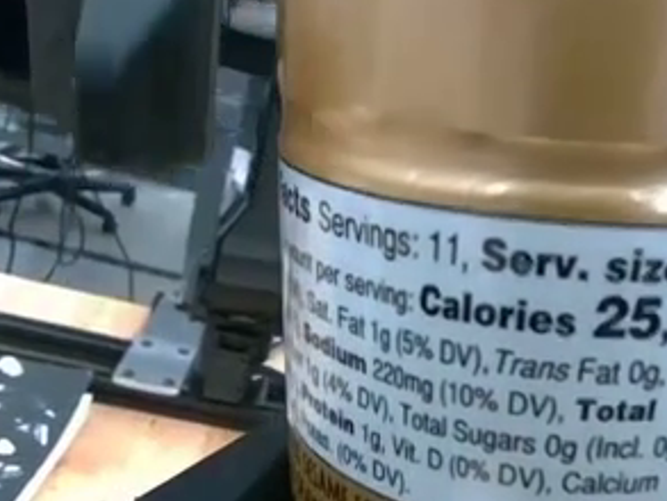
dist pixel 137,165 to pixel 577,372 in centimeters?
4.3 centimeters.

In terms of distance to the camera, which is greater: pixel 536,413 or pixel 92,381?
Pixel 92,381.

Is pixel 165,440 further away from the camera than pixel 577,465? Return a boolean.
True

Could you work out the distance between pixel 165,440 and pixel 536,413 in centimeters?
53.6 centimeters.

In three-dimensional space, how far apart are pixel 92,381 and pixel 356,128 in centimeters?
53.0 centimeters.

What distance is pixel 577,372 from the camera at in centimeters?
5.8 centimeters.

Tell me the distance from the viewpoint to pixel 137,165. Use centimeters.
7.1 centimeters.

